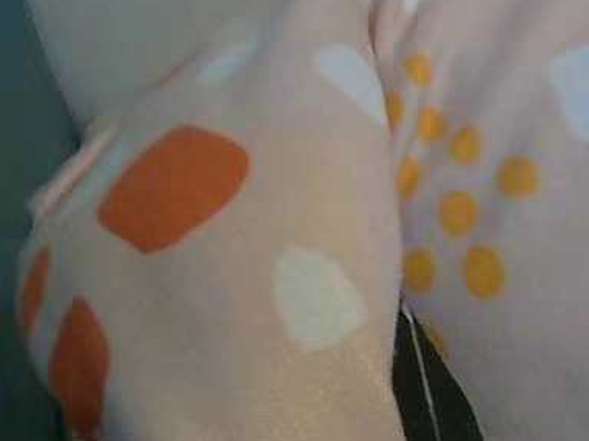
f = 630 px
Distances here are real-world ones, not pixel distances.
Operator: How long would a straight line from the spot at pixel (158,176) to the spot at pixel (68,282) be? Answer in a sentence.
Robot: The Euclidean distance from the spot at pixel (158,176) to the spot at pixel (68,282) measures 2.0 centimetres.
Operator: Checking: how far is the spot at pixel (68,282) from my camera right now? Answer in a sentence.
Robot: The range from the camera to the spot at pixel (68,282) is 8.8 centimetres.
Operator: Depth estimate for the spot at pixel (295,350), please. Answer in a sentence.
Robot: Looking through the camera, the spot at pixel (295,350) is about 7.2 centimetres away.
